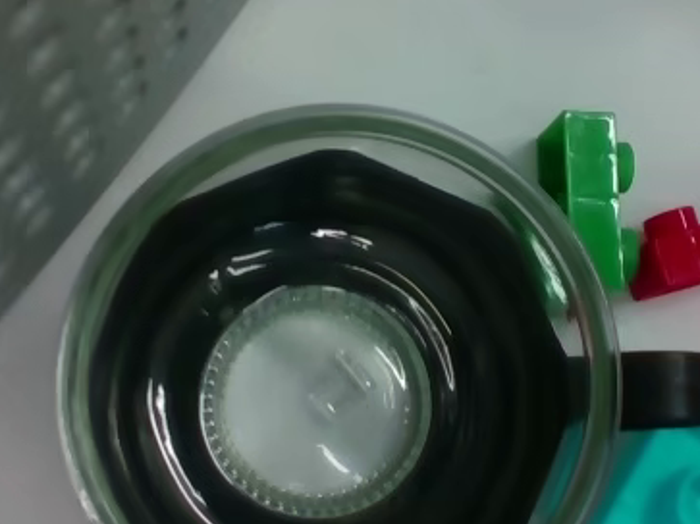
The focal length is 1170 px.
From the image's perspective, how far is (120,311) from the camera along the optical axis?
0.164 metres

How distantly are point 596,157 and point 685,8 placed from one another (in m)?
0.041

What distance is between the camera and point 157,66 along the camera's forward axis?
17.3cm

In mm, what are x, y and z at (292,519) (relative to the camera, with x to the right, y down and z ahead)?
(-10, 43, 194)

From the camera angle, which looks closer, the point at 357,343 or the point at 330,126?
the point at 330,126

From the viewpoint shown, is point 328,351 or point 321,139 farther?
point 328,351

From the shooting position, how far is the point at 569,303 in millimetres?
165

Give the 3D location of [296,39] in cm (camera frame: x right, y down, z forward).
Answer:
(-1.0, -4.0, 21.0)

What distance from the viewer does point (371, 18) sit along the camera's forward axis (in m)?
0.213

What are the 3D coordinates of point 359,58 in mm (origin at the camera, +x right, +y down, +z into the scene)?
(2, -36, 211)

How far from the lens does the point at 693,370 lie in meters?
0.174

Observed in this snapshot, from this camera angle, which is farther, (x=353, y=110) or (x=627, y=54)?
(x=627, y=54)

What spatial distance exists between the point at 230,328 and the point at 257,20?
5.5 centimetres

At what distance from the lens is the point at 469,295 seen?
0.186m

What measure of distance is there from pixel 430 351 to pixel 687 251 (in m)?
0.048

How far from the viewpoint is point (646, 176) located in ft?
0.703

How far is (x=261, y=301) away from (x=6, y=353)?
4.2cm

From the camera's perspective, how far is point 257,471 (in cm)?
19.5

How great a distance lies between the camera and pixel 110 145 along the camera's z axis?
0.591 ft

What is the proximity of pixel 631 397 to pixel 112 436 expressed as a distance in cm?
7.6

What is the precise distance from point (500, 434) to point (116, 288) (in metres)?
0.065
